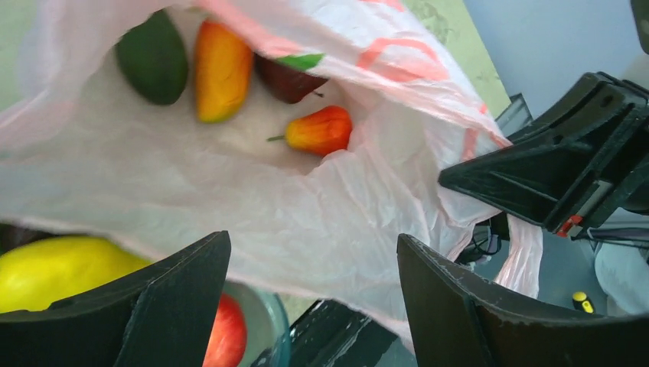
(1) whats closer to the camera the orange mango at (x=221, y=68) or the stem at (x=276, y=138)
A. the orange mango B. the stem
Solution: A.
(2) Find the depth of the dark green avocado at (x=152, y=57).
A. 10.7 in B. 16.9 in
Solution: A.
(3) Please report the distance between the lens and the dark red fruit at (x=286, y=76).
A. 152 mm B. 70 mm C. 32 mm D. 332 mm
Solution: D.
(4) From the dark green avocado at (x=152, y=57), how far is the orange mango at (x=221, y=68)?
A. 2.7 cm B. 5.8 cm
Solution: B.
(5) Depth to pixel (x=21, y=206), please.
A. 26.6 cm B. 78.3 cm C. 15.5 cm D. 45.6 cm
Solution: C.
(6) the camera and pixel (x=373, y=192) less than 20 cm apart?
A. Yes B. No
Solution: B.
